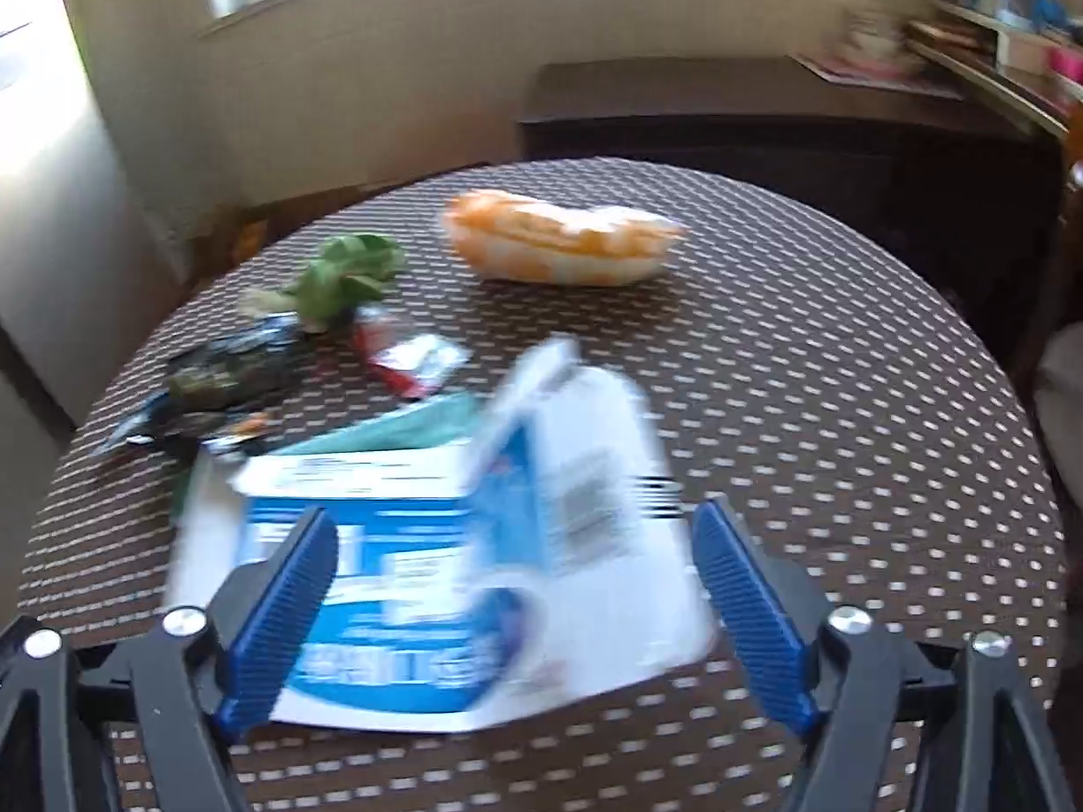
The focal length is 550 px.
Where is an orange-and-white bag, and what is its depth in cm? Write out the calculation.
Pixel: (563, 241)
Edges: (443, 227), (667, 257)
Size in pixels = √((667 - 443)² + (257 - 227)²) = 226 px
Actual size ≈ 12.4 cm
Depth = focal length · actual size / size in pixels = 550 · 12.4 / 226 = 30.2 cm
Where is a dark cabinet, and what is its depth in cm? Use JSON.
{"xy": [775, 130], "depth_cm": 66.4}
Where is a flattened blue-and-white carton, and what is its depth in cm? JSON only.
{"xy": [421, 572], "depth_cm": 18.6}
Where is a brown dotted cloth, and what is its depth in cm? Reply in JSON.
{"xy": [819, 395], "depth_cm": 21.5}
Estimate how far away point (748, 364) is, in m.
0.24
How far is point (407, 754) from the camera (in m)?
0.14
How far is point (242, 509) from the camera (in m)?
0.20
